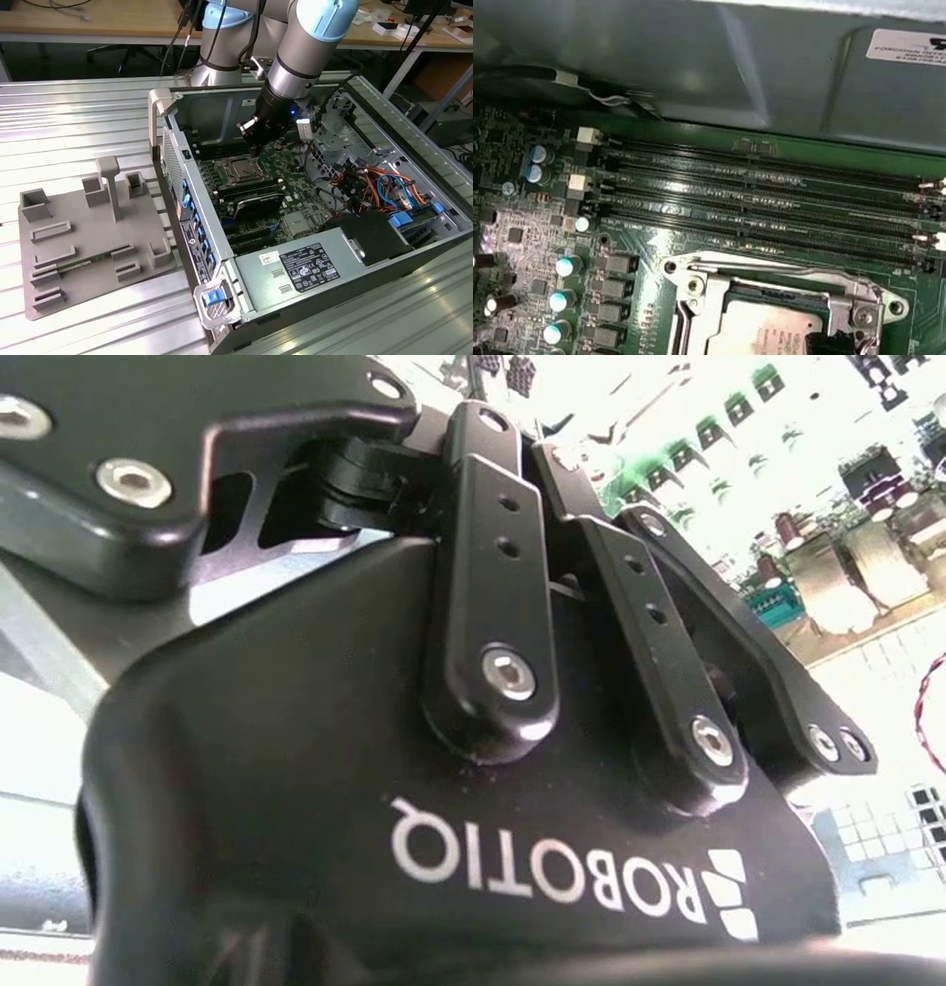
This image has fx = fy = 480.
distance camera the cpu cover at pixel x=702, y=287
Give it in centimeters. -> 19.8 cm
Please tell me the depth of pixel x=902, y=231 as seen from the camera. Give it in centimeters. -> 18.9 cm
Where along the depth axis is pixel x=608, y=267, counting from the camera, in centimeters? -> 20.7 cm
